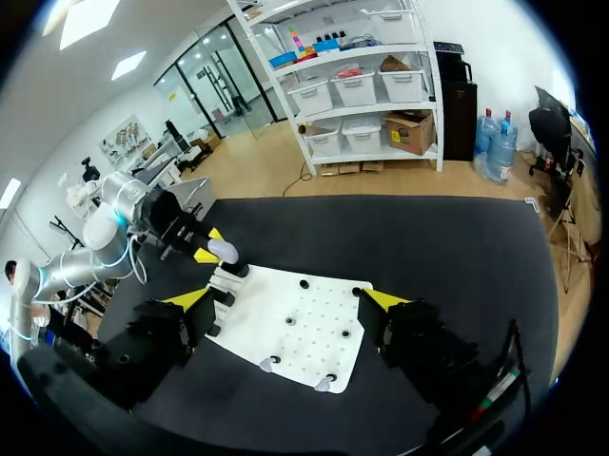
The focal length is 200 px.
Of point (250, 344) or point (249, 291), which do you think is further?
point (249, 291)

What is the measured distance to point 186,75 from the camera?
2940 mm

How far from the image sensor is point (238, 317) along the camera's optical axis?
0.964ft

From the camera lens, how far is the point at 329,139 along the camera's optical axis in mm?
1524

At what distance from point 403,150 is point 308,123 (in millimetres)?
839

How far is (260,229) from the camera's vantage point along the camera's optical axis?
43.2 cm

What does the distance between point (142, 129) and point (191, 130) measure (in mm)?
1268

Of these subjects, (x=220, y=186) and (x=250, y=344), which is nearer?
(x=250, y=344)

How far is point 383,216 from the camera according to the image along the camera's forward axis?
1.092 ft

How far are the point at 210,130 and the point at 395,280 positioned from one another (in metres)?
4.708

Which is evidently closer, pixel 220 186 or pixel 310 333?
pixel 310 333

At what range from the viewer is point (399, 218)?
315 mm

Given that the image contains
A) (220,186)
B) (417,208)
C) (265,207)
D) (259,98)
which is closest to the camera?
(417,208)

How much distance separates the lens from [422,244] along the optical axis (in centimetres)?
26.5

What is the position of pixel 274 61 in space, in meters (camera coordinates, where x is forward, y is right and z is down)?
(1.103, -0.134, -1.157)

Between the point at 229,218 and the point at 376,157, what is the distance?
1.363 metres

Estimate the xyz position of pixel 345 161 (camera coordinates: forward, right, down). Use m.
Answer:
(1.612, 0.446, -0.514)

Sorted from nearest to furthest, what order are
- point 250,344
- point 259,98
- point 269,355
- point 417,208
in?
1. point 269,355
2. point 250,344
3. point 417,208
4. point 259,98

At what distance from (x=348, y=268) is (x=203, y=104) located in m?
4.619

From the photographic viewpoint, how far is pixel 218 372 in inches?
9.36

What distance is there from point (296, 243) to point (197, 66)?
4437 millimetres

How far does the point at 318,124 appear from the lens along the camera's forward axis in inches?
62.36

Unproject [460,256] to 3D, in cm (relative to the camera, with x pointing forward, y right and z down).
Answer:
(22.1, 25.1, 5.3)
